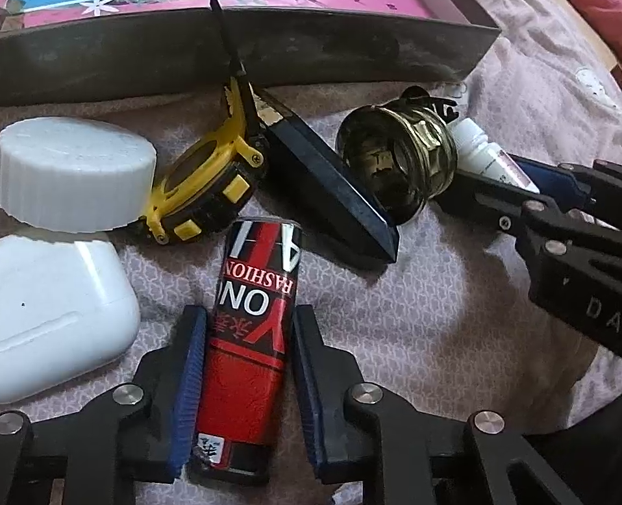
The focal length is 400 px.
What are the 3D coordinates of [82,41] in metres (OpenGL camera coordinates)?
(-0.068, 0.063, -0.094)

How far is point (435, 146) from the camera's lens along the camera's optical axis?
0.438ft

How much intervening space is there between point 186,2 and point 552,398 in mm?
250

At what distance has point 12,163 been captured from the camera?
0.08 meters

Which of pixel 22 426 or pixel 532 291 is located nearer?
pixel 22 426

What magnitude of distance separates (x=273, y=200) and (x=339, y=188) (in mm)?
23

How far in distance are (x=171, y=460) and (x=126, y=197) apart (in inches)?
2.71

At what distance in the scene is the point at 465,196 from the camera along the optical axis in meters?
0.15

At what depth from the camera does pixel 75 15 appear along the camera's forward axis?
0.12 m

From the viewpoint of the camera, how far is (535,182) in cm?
15.8

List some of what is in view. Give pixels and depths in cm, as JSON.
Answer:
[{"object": "shallow box", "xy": [155, 69], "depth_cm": 11.8}, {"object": "red lighter", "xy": [249, 341], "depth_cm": 10.4}]

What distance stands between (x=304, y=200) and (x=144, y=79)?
7.1cm

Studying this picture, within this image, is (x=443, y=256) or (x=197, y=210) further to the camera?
(x=443, y=256)

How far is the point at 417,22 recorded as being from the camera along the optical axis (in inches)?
5.54

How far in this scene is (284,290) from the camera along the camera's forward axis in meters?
0.11

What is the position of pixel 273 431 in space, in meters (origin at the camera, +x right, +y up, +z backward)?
(-0.009, -0.048, -0.099)

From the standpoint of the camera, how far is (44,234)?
0.09 meters

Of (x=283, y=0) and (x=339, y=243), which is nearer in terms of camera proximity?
(x=339, y=243)
